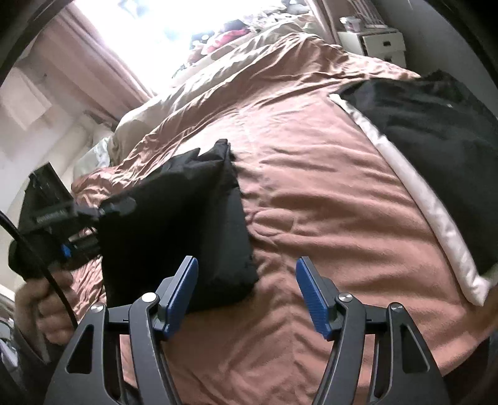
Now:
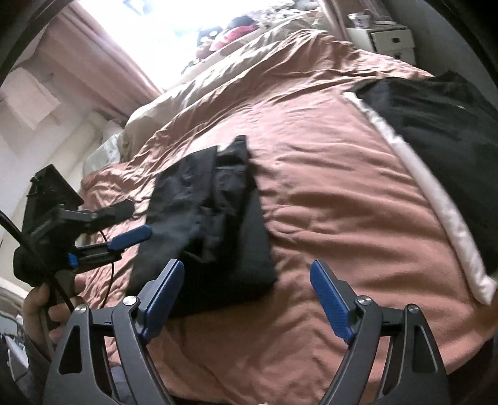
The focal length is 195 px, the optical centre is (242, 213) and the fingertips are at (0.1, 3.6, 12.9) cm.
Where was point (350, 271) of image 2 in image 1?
[333, 274]
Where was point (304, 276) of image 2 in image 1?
[286, 279]
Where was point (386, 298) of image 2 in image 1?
[371, 301]
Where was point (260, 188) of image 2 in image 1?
[242, 190]
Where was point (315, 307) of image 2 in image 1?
[296, 311]
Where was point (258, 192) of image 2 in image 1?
[240, 195]
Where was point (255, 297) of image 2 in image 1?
[236, 300]
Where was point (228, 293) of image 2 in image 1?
[209, 296]
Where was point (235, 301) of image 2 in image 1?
[216, 304]
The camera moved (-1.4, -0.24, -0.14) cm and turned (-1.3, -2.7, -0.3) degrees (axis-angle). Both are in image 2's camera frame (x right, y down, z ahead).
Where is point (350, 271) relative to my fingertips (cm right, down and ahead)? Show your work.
Same point in image 1: (333, 274)
Lens distortion: too large to triangulate
Depth ~ 19.4 cm
Right of the camera ~ 12.6 cm
Down from the camera ~ 6.8 cm
Offset = (right, down, depth) - fingertips = (12.6, 6.8, 19.4) - (0.1, 3.6, 12.9) = (12.5, 3.2, 6.5) cm
Would closing now pinch that exact spot? no
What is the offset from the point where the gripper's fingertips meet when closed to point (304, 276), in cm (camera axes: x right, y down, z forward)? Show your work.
Same point in image 1: (286, 279)
Lens distortion: small
Without the rotation = (286, 279) rotated by (1.3, 2.7, 0.3) degrees = (295, 275)
Parallax in x = 295 - 304 = -9 px, too small to triangulate
Depth ~ 22.3 cm
Right of the camera ~ 7.6 cm
Down from the camera ~ 7.8 cm
Offset = (right, down, depth) - fingertips = (7.6, 7.8, 22.3) - (0.1, 3.6, 12.9) = (7.5, 4.2, 9.4) cm
Would closing now pinch that exact spot? no
